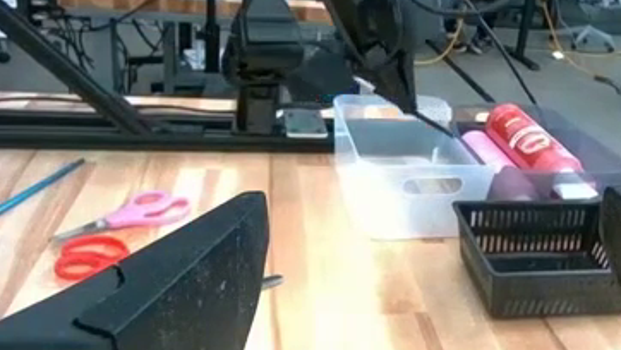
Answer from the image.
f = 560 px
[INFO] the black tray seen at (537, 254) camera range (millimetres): 517
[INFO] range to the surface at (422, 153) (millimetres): 701
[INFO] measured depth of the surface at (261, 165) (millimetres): 674
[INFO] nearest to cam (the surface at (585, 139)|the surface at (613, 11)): surface at (585, 139)
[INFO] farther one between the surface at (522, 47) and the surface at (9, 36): surface at (522, 47)
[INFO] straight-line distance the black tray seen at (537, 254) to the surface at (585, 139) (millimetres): 162
